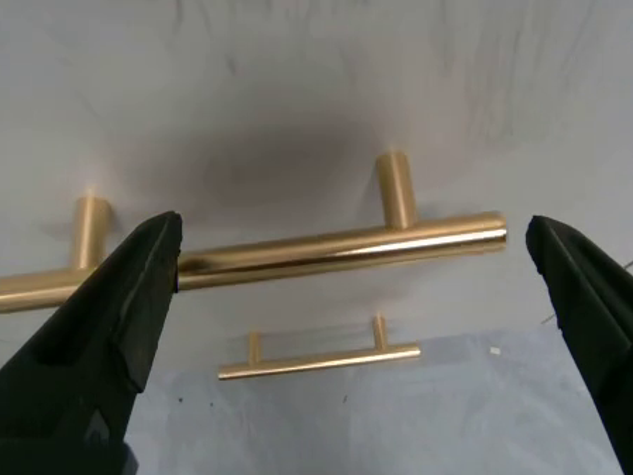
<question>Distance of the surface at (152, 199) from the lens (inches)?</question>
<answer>I'd say 7 inches.</answer>
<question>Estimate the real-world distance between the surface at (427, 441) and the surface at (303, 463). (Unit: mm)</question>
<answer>Around 136 millimetres.</answer>
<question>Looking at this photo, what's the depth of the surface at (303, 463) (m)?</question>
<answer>It's 0.49 metres away.</answer>
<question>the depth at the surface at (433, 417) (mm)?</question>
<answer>Looks like 498 millimetres.</answer>
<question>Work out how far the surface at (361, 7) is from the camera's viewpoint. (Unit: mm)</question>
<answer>It's 111 millimetres away.</answer>
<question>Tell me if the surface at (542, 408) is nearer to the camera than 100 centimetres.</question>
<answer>yes</answer>
